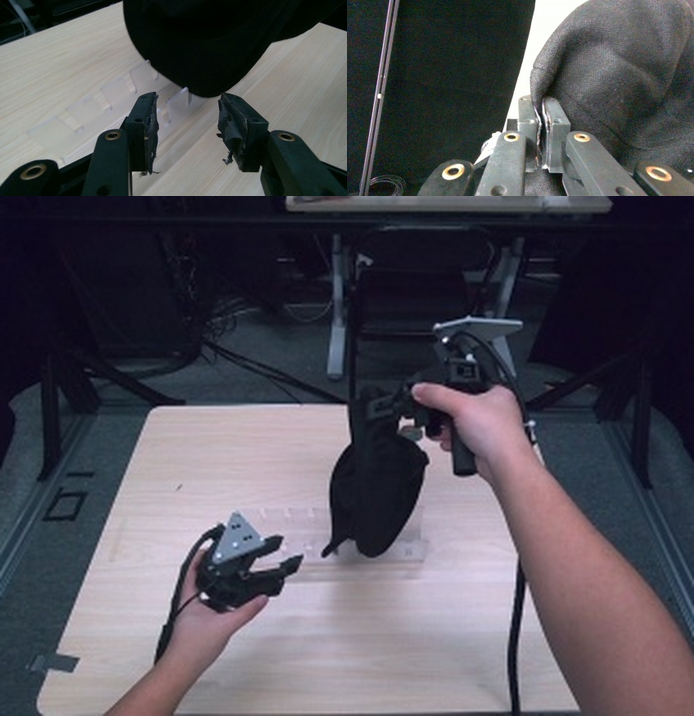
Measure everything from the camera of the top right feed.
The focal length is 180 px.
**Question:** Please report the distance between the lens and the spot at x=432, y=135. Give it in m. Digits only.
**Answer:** 1.196

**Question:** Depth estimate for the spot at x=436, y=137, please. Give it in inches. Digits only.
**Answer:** 47.9

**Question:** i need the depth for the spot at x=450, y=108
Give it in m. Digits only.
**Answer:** 1.198

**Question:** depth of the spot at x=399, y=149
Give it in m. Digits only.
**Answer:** 1.113

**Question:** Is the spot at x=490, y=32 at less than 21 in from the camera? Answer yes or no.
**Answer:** No.

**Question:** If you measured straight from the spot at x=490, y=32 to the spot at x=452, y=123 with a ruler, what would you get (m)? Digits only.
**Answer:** 0.679

